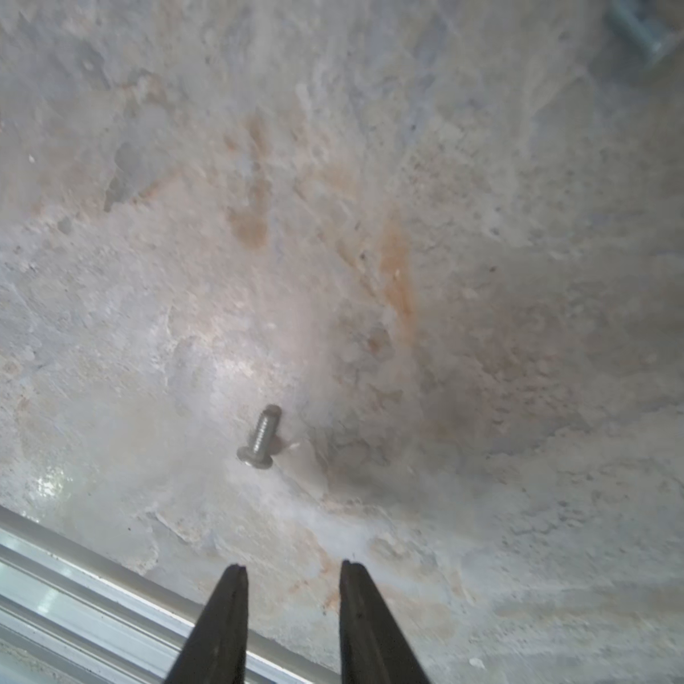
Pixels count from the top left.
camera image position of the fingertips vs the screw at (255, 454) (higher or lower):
lower
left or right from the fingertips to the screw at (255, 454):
left
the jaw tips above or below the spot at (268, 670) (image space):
above
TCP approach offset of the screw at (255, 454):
4cm
